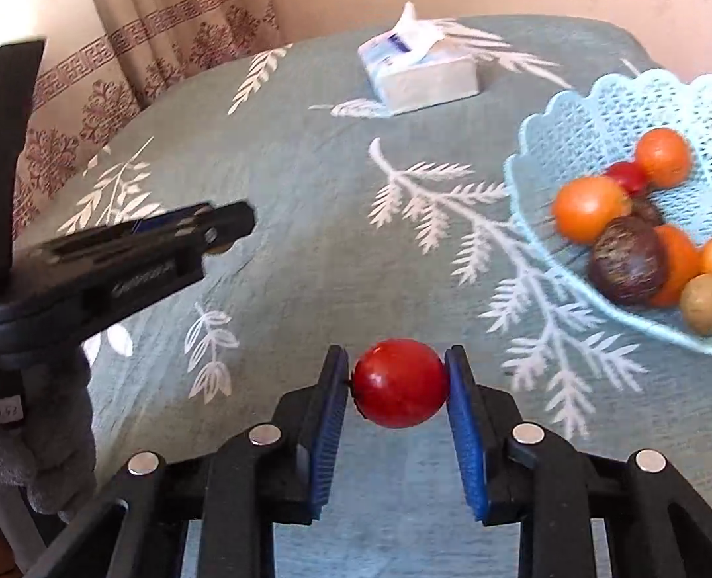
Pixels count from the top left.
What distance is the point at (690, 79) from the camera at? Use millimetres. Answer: ~806 mm
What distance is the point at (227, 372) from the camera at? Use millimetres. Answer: ~214 mm
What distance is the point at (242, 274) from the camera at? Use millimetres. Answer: ~265 mm
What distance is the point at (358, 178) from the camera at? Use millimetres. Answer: ~298 mm
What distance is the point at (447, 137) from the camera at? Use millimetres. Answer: ~301 mm
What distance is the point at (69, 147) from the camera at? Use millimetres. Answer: ~561 mm
